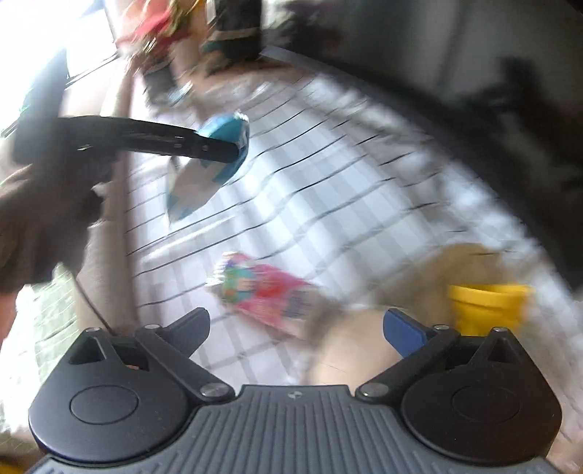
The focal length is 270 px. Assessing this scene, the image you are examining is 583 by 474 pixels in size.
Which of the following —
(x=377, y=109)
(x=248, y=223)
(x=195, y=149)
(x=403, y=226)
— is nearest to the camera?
(x=195, y=149)

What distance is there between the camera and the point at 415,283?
250 millimetres

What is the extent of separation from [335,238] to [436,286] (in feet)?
0.388

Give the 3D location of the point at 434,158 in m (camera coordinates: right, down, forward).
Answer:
(0.204, -0.133, 0.347)

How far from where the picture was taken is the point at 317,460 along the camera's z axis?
3.7cm

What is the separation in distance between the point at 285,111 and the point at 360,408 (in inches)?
18.47

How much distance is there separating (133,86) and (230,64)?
0.384m

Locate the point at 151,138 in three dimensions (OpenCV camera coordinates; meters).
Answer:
(-0.106, -0.081, 0.167)

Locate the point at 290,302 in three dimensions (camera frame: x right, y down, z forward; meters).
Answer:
(-0.006, 0.052, 0.261)

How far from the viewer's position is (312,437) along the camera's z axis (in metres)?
0.043

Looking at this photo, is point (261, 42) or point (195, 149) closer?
point (195, 149)

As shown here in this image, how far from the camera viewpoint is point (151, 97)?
1.810ft

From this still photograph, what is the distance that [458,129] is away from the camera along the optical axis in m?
0.251

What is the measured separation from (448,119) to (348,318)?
10.05 inches

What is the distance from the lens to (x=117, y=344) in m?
0.071

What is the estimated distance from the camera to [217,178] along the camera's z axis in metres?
0.229

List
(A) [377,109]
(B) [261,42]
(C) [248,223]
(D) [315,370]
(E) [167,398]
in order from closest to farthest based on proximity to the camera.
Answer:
(E) [167,398], (D) [315,370], (C) [248,223], (A) [377,109], (B) [261,42]

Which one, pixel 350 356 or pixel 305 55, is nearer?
pixel 350 356

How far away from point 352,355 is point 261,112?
419 millimetres

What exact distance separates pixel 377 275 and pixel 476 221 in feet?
0.570

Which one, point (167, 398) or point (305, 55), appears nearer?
point (167, 398)

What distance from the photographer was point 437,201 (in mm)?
322

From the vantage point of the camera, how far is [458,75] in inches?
8.39
